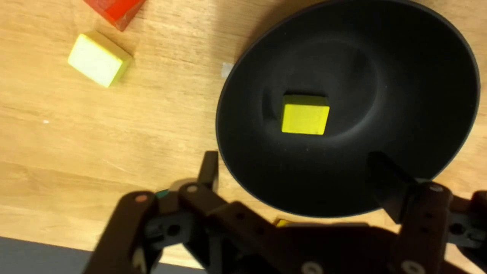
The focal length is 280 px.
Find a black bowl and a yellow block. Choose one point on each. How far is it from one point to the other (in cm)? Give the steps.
Black bowl: at (373, 53), depth ≈ 21.7 cm
Yellow block: at (99, 58), depth ≈ 21.0 cm
Offset in the image plane ≈ 20.9 cm
Depth offset = 21.7 - 21.0 = 0.7 cm
Distance = √(offset in the image plane² + depth offset²) = √(20.9² + 0.7²) = 20.9 cm
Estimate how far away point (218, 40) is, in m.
0.229
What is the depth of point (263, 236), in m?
0.082
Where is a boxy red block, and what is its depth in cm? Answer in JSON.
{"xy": [117, 10], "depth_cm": 18.6}
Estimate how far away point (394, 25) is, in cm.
18.2
